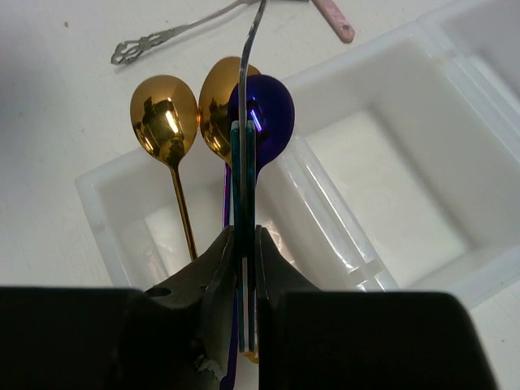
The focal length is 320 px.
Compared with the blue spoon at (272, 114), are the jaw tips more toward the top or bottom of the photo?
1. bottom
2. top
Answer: 1. bottom
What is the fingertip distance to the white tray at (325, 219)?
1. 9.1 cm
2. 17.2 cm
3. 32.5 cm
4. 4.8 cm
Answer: 4. 4.8 cm
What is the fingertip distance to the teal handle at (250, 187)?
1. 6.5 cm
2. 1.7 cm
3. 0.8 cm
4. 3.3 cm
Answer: 4. 3.3 cm
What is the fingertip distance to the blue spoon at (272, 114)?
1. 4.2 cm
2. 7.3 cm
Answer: 2. 7.3 cm
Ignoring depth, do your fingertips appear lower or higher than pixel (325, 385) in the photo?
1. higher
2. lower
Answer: 1. higher
